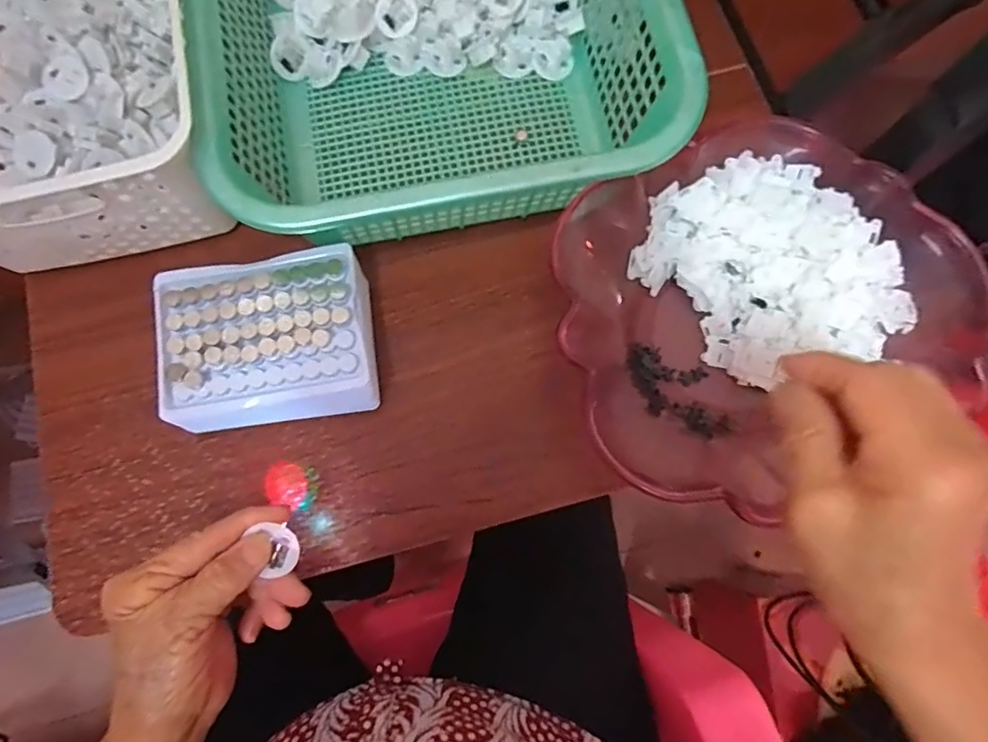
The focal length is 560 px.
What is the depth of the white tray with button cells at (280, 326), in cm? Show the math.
Edges: (156, 353), (372, 325)
Physical span ≈ 14.6 cm
Apparent span = √((372 - 156)² + (353 - 325)²) = 218 px
Depth = focal length · physical span / apparent span = 560 · 14.6 / 218 = 37.5 cm
